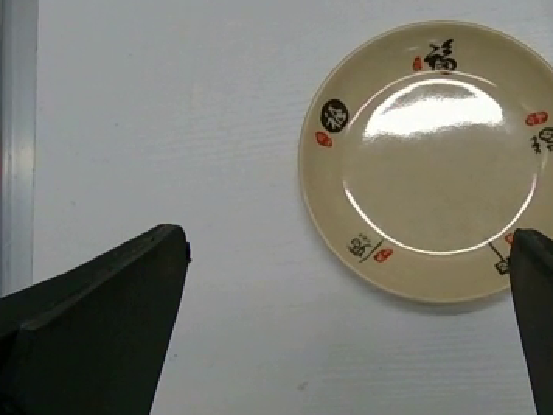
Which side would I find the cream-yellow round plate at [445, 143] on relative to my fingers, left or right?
Right, no doubt.
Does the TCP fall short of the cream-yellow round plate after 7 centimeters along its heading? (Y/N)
Y
